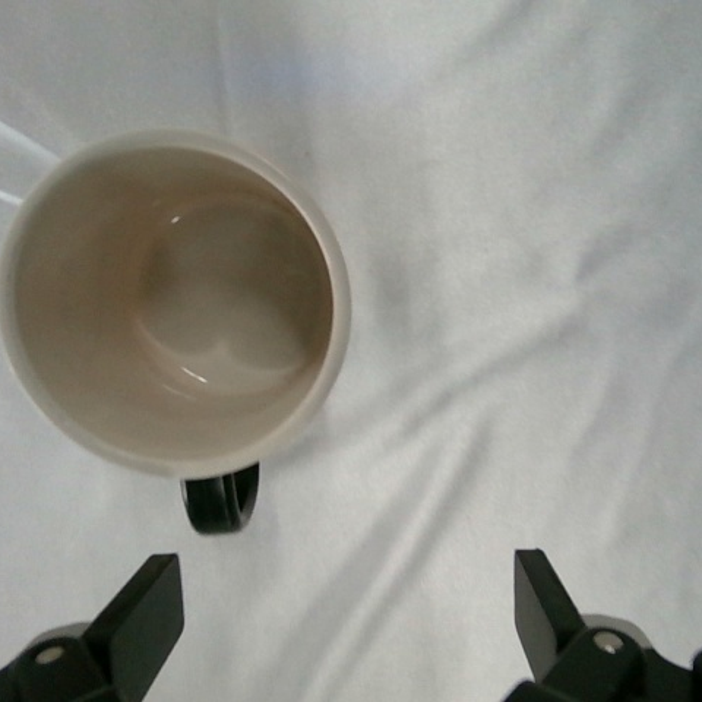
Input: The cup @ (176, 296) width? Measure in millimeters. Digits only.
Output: 124
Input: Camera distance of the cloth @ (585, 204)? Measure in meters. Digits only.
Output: 0.241
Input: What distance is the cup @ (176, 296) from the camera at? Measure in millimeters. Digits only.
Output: 220
